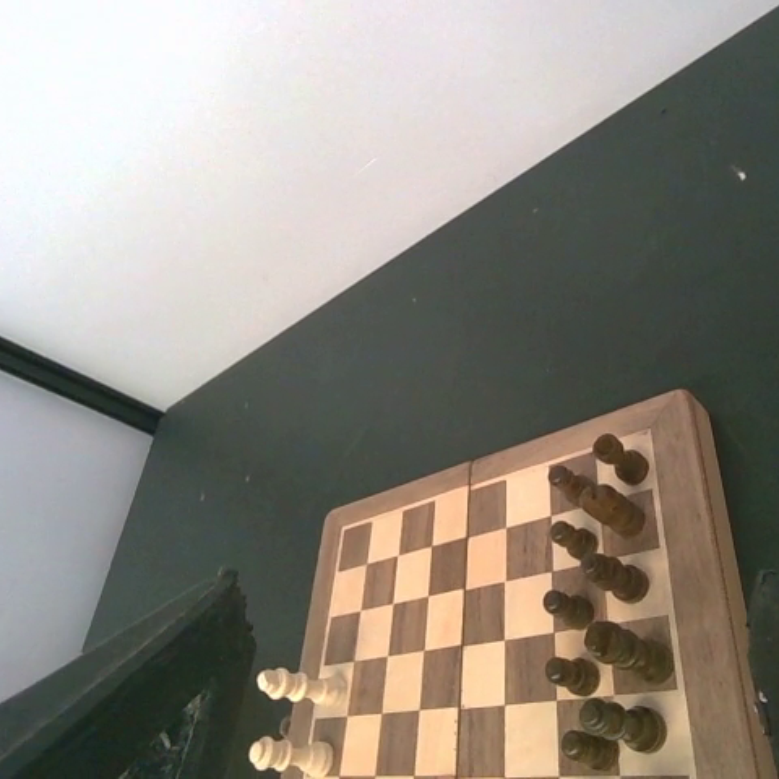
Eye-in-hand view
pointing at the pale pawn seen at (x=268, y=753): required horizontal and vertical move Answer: Left by 11.8 cm, then down by 24.8 cm
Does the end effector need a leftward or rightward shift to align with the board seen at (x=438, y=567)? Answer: Left
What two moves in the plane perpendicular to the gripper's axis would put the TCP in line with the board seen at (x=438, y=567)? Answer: Left by 3.2 cm, then down by 18.7 cm
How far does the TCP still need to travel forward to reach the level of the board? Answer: About 22.2 cm
